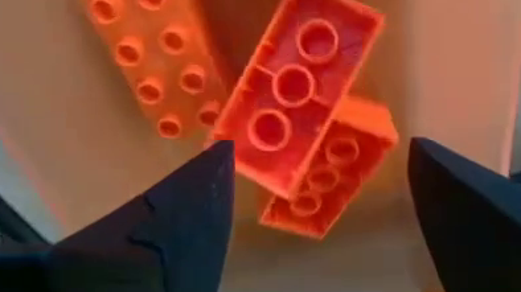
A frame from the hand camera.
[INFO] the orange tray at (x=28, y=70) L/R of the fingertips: Left.
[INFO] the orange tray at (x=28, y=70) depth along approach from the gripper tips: 6.6 centimetres.
